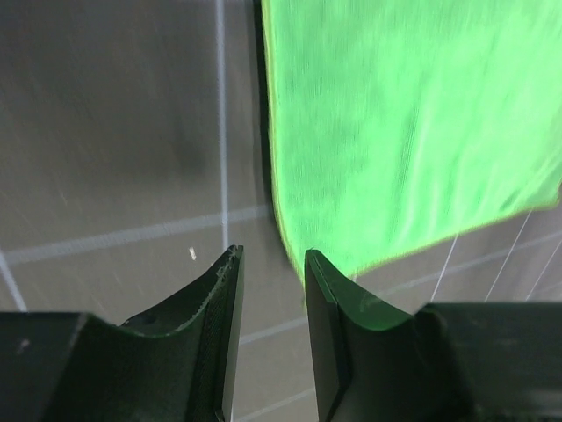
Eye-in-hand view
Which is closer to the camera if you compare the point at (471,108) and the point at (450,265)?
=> point at (471,108)
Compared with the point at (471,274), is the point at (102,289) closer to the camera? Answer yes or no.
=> yes
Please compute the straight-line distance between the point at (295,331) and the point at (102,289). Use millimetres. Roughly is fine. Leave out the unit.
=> 151
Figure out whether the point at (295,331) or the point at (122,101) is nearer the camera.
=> point at (122,101)
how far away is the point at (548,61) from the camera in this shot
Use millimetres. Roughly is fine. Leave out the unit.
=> 235
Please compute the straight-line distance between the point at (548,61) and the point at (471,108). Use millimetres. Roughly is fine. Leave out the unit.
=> 69
